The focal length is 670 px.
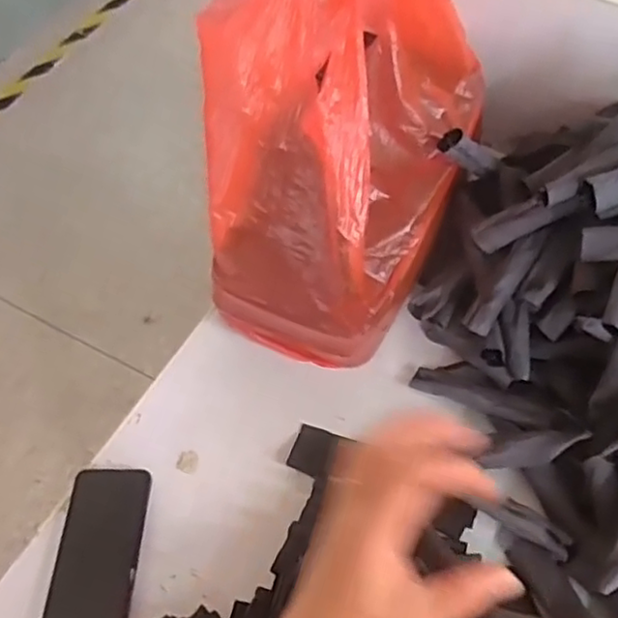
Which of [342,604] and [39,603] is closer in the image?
[342,604]

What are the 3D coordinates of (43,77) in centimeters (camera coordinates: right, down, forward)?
(-88.3, -76.8, 231.7)

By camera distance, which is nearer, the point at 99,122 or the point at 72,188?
the point at 72,188

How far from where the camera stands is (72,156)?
7.240 ft

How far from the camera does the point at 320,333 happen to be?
68.7 centimetres

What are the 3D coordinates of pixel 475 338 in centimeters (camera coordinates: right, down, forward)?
(17.3, 3.0, 68.8)

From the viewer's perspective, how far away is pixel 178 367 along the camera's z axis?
0.765m

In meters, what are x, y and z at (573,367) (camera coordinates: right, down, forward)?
(0.277, 0.061, 0.688)

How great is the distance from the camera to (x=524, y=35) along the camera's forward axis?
2.654 ft

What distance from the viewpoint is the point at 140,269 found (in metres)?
1.964

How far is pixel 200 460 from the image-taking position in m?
0.720

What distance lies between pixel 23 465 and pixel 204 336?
115.0 cm

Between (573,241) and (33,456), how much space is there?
1.486 metres

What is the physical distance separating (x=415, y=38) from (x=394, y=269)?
0.224 m

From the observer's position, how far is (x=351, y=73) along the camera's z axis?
0.562 meters

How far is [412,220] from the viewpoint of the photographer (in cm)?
70.5

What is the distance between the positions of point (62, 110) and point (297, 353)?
181.0 cm

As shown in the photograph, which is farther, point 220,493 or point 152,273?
point 152,273

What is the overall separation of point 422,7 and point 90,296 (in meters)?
1.490

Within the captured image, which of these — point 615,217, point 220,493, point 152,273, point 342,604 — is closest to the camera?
point 342,604

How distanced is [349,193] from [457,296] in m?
0.219

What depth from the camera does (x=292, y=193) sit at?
0.640m

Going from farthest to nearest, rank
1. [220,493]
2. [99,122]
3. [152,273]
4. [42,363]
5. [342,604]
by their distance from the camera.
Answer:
1. [99,122]
2. [152,273]
3. [42,363]
4. [220,493]
5. [342,604]
